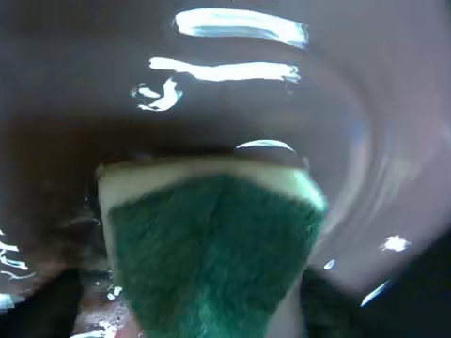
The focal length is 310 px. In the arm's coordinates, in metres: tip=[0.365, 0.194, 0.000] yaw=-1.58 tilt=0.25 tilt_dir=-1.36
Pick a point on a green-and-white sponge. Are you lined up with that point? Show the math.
Green-and-white sponge: at (212, 244)
Spot straight below the gripper: (187, 277)
Offset right in the picture ≈ 0.006 m
Offset up in the picture ≈ 0.016 m
Picture right, in the arm's axes = (cos(yaw), sin(yaw)) = (cos(-1.58), sin(-1.58)) = (-0.009, -1.000)
Picture up, in the arm's axes = (-sin(yaw), cos(yaw)) = (1.000, -0.009)
Move = offset right × picture right + offset up × picture up = 0.006 × (-0.009, -1.000) + 0.016 × (1.000, -0.009) = (0.016, -0.006) m
Goal = tip + move = (0.365, 0.194) + (0.016, -0.006) = (0.381, 0.188) m
Distance to move = √(0.016² + (-0.006)²) = 0.017 m
Lined up (within 0.02 m)? 0.017 < 0.02, so yes
